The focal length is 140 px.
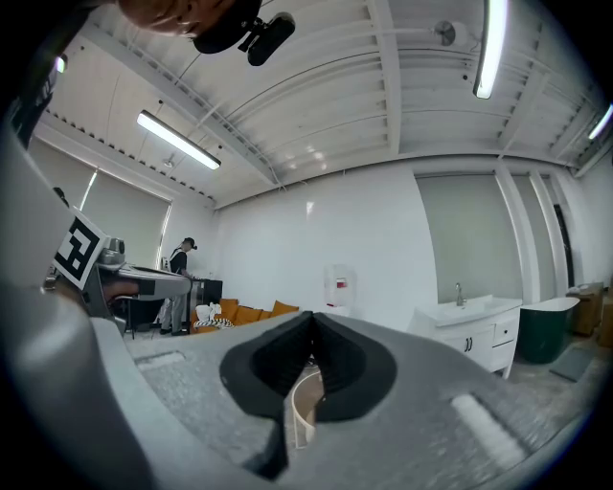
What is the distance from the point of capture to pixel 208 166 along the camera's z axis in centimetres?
155.5

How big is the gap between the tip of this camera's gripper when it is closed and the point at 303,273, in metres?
1.88

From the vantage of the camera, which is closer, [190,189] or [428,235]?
[428,235]

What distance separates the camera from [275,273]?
2123 millimetres

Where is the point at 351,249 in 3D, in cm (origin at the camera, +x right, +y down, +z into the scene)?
(51.8, 10.9, 176.7)

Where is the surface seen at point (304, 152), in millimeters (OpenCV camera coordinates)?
(-95, -1285, 1920)

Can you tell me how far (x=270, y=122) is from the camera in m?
1.42

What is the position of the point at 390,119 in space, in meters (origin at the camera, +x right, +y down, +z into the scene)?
(0.906, -1.385, 1.232)

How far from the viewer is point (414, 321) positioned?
127.6 centimetres

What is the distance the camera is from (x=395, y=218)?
1637 mm

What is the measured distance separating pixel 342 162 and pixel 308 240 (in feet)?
4.14

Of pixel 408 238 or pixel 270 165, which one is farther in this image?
pixel 270 165

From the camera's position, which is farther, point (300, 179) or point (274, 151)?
point (300, 179)

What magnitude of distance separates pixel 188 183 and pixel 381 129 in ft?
11.76

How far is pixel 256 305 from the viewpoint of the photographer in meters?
2.12

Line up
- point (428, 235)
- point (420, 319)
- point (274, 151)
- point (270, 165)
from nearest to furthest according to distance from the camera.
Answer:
point (420, 319) → point (428, 235) → point (274, 151) → point (270, 165)

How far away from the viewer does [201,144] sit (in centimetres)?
157.5

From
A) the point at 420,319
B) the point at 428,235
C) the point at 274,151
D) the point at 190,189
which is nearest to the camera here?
the point at 420,319

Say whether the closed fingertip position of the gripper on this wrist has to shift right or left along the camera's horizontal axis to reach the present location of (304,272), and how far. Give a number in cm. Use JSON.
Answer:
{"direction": "left", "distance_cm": 8.1}

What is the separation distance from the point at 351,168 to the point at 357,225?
939 millimetres

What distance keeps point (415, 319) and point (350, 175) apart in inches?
81.73

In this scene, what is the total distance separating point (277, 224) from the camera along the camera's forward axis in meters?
2.34

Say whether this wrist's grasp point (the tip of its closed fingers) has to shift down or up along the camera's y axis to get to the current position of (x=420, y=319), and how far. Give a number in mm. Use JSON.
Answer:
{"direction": "down", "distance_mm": 788}

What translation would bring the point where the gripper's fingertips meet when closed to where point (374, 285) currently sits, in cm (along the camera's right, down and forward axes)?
(75.1, 47.0, 144.7)

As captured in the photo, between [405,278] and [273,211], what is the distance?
221.5cm

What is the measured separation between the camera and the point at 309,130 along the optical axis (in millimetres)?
1564

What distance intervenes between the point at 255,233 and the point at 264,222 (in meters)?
0.27
